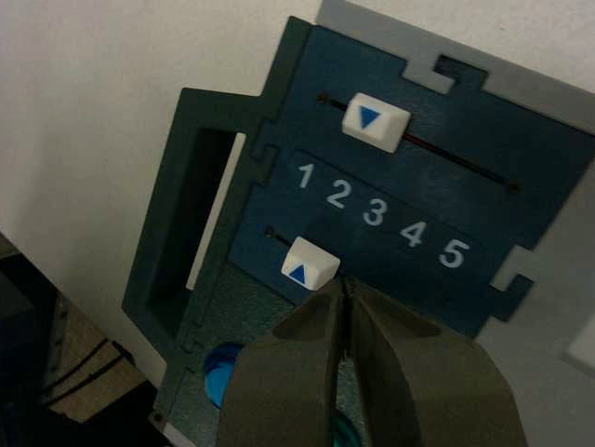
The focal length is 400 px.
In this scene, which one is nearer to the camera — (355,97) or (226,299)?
(355,97)

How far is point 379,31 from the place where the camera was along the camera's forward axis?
0.13 metres

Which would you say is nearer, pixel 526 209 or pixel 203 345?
pixel 526 209

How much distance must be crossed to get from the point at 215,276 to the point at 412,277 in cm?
8.6

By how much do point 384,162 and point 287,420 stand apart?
0.09 metres

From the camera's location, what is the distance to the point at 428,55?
125mm

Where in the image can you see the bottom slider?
[310,264]

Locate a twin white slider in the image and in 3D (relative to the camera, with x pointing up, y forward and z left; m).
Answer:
(376, 122), at (0.031, 0.120, -0.024)

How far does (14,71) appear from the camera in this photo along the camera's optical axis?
35.5 cm

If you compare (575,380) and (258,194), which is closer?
(575,380)

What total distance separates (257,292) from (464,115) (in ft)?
0.35

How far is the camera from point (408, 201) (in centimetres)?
13.4

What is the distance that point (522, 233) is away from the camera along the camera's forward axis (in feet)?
0.40

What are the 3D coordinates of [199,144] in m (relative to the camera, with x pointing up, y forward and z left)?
(0.034, 0.175, 0.042)

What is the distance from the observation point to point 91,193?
1.096 ft

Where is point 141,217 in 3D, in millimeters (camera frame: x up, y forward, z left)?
(5, 312, 120)

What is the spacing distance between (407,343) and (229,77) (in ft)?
0.73

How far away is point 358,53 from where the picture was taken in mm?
134

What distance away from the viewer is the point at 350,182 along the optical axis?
0.14 m
